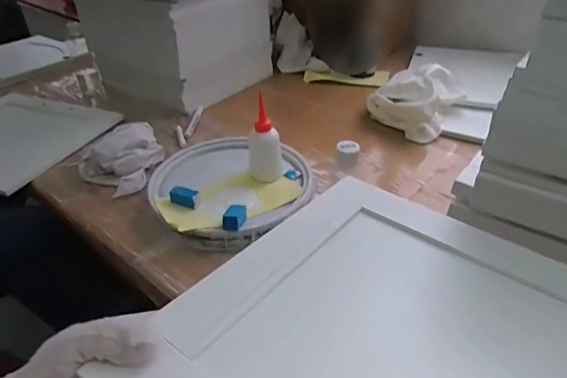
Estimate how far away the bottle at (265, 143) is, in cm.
74.5
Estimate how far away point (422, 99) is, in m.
0.924
